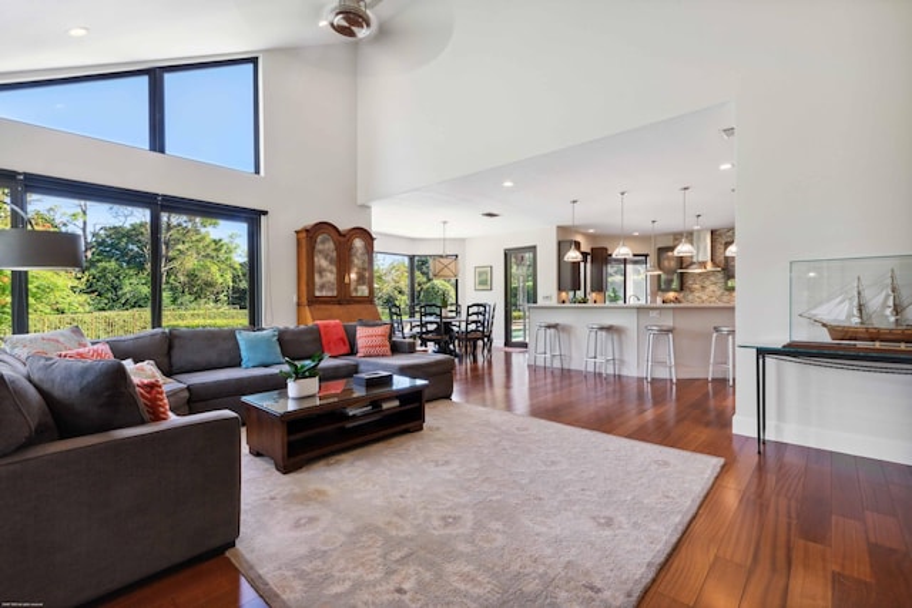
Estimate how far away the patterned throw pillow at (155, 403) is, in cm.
202.1
